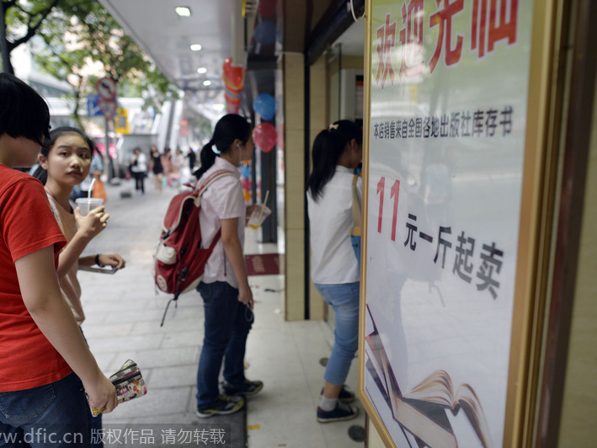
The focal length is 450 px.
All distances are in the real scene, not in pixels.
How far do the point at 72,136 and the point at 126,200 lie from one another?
42.6ft

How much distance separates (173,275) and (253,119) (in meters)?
7.21

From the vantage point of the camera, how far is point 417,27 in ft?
3.47

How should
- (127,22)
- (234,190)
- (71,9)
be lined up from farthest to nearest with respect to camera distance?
1. (71,9)
2. (127,22)
3. (234,190)

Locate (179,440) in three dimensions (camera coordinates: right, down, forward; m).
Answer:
(-0.69, 1.26, 2.61)

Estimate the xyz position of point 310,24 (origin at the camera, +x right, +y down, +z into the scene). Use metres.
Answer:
(0.08, -1.41, 3.15)

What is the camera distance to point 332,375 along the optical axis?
2.59 m

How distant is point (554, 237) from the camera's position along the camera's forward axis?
2.27 ft

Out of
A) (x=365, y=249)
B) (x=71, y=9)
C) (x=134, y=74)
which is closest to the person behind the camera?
(x=365, y=249)

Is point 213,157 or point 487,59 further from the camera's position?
point 213,157

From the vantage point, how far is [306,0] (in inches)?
105

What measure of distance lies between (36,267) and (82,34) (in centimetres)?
1040

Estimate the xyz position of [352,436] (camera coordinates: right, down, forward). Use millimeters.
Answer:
(314, 1237, 2590)

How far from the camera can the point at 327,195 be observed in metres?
2.41

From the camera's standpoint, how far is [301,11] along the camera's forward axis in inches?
113

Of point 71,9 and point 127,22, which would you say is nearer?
point 127,22

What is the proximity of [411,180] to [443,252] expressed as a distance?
0.23 meters

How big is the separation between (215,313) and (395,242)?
162 centimetres

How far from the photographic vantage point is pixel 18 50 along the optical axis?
14.5 metres

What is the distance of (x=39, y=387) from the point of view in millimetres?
1349

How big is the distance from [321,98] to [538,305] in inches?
137

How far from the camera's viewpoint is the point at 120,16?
18.2 feet
